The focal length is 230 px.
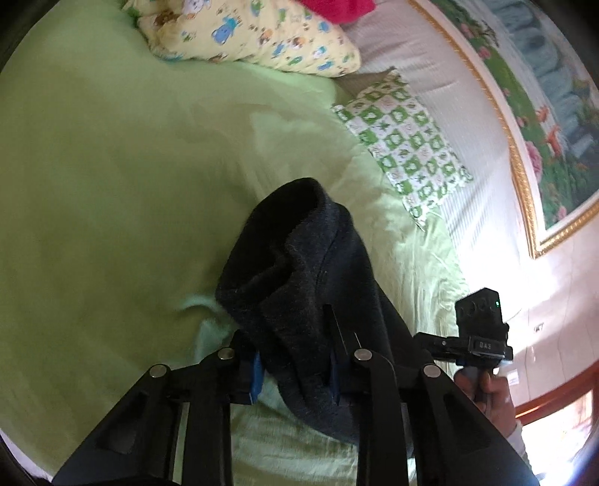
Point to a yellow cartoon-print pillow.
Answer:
[254,33]

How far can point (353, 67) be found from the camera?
408 millimetres

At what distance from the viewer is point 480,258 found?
0.611 m

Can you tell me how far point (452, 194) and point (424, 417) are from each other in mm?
685

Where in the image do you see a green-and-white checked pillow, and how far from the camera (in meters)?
(404, 138), 0.448 meters

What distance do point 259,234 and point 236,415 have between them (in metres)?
0.105

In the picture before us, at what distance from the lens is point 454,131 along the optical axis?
454mm

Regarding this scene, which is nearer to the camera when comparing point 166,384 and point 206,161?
point 166,384

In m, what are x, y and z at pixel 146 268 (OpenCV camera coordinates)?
(-0.074, 0.010, 0.098)

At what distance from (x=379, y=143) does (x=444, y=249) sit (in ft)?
1.221

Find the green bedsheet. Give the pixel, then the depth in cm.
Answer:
(112,186), 9.4 cm

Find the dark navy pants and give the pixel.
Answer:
(299, 269)

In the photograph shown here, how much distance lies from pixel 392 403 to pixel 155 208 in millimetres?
139

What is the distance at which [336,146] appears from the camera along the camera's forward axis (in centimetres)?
34.4

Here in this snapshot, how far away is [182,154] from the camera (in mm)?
133

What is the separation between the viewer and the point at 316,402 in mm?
96

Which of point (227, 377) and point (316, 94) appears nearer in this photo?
point (227, 377)

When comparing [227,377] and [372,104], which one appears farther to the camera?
[372,104]

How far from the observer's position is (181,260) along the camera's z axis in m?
0.112

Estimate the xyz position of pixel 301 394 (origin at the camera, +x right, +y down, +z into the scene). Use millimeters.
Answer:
(3, 72, 98)

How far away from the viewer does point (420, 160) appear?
1.531ft
